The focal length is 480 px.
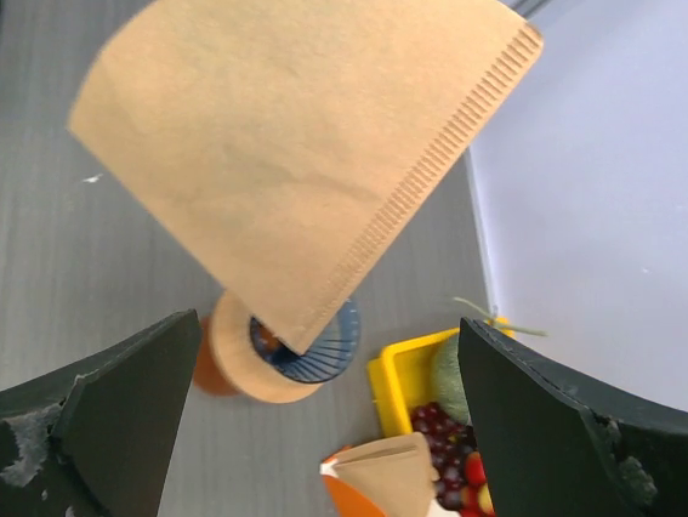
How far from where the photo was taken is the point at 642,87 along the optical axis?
659mm

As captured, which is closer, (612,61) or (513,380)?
(513,380)

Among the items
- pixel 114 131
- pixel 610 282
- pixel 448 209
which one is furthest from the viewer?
pixel 448 209

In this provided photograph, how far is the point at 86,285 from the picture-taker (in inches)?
18.31

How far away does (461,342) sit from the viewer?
0.479 ft

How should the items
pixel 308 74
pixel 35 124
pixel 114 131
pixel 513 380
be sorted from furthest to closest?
1. pixel 35 124
2. pixel 114 131
3. pixel 308 74
4. pixel 513 380

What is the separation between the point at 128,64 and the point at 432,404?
22.11 inches

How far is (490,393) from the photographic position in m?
0.12

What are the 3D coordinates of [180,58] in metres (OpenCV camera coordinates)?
(-0.049, -0.060, 0.142)

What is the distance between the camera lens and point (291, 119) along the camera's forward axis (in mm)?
139

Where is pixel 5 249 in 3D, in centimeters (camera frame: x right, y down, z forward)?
(-31.8, -0.9, 43.6)

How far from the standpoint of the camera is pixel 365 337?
0.64 meters

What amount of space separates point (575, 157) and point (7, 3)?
0.76m

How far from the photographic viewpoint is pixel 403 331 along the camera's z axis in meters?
0.68

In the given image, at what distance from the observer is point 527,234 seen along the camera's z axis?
782mm

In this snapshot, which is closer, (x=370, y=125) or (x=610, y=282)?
(x=370, y=125)

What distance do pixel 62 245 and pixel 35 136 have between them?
4.71 inches

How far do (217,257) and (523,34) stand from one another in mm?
113

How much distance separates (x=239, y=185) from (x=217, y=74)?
0.108 feet

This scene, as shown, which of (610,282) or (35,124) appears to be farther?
(610,282)

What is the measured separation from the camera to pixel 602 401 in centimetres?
8.1

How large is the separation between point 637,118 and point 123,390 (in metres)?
0.75

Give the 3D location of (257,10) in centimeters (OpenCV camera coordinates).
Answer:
(-2.4, -7.0, 13.4)
